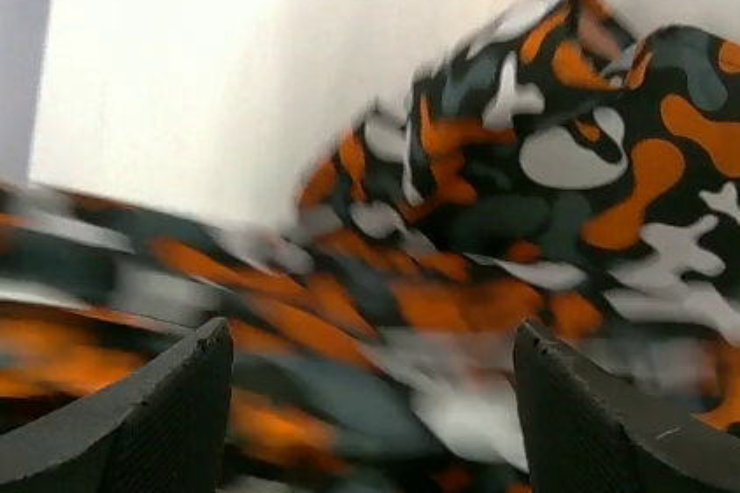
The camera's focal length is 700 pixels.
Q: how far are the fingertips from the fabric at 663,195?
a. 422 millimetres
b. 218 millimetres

b

